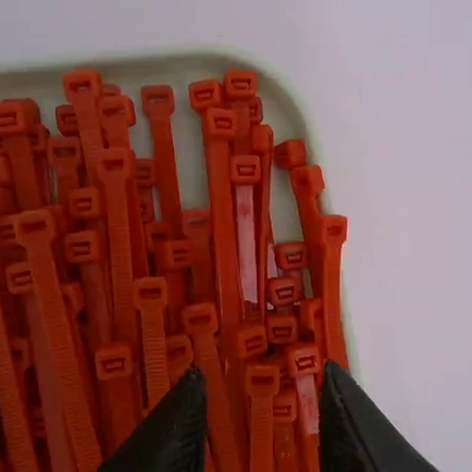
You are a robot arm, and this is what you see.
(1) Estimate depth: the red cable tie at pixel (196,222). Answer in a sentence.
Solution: The z-distance from the camera to the red cable tie at pixel (196,222) is 12.4 centimetres.
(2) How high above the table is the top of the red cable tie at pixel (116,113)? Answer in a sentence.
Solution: The top of the red cable tie at pixel (116,113) is 1.5 centimetres above the table.
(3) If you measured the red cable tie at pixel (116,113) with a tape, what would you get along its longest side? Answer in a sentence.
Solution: From one end to the other, the red cable tie at pixel (116,113) is roughly 1.4 centimetres.
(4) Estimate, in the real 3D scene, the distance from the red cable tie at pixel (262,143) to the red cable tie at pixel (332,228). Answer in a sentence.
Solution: The vector from the red cable tie at pixel (262,143) to the red cable tie at pixel (332,228) has a length of 3.3 centimetres.
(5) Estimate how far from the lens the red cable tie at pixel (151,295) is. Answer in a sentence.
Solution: The z-distance from the camera to the red cable tie at pixel (151,295) is 11.5 centimetres.
